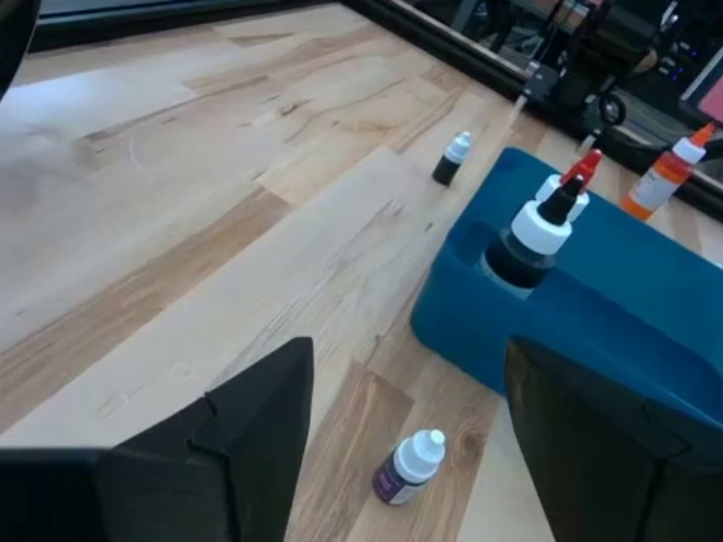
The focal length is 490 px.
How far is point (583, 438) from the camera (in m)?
0.073
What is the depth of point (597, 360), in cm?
24.0
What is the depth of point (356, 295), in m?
0.302
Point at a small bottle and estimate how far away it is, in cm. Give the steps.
Position in the image: (410, 467)
Opposite edges: (394, 450), (427, 480)
Apparent span = √((427 - 394)² + (480 - 450)²) = 45 px
True span ≈ 1.8 cm
Distance = focal length × true span / apparent span = 490 × 1.8 / 45 = 19.6 cm
